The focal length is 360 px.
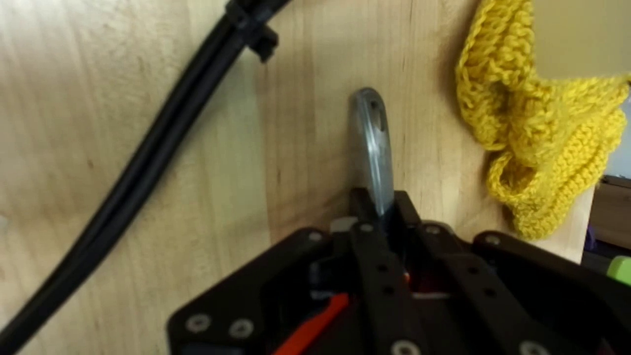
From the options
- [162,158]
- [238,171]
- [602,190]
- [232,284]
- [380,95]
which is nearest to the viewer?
[232,284]

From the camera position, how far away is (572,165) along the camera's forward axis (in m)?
0.262

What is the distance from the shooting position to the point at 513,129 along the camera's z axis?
19.4cm

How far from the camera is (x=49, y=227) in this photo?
108 millimetres

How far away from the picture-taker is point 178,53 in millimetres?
118

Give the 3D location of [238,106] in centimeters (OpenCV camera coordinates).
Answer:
(-2.8, -2.6, 13.3)

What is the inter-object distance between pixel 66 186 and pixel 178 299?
0.183 ft

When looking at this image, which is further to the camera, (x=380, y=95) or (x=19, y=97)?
(x=380, y=95)

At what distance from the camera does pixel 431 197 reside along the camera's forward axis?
21.0cm

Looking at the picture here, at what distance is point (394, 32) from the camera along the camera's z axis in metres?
0.168

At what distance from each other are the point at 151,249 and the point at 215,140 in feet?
0.144

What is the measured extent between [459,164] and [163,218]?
0.170 meters

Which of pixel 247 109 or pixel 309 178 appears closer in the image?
pixel 247 109

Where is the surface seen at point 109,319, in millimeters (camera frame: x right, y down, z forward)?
(-70, 48, 123)

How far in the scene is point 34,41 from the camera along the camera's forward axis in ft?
0.319

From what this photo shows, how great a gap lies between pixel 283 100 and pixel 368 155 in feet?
0.134

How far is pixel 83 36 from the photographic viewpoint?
0.103m
